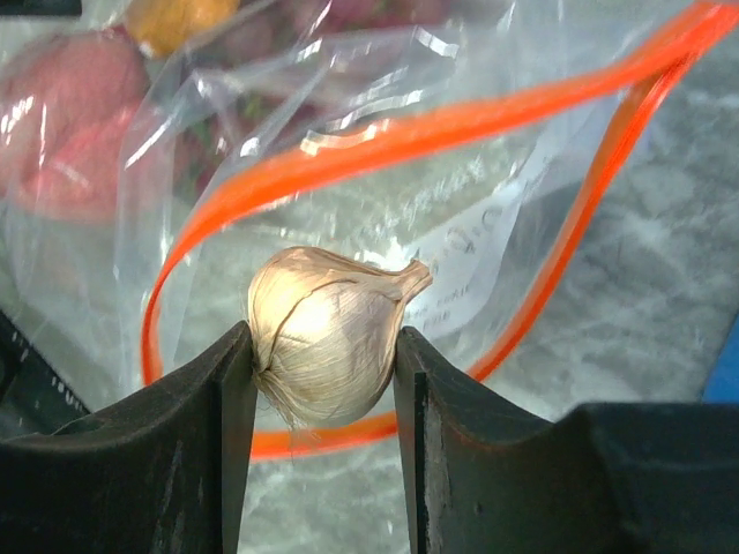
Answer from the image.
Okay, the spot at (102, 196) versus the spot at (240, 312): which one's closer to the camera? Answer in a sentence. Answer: The spot at (102, 196) is closest.
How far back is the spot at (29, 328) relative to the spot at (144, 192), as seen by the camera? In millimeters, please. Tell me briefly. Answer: Roughly 94 millimeters farther from the camera.
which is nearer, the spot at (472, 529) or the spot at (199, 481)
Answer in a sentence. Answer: The spot at (472, 529) is in front.
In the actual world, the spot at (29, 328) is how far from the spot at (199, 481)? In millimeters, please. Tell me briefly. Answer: Straight line: 264 millimeters.
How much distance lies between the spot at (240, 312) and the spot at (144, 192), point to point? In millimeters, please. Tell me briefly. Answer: Best guess: 78 millimeters.
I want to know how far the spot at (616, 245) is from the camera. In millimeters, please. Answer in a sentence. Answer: It's 197 millimeters away.
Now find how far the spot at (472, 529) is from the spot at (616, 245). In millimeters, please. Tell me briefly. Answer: About 163 millimeters.
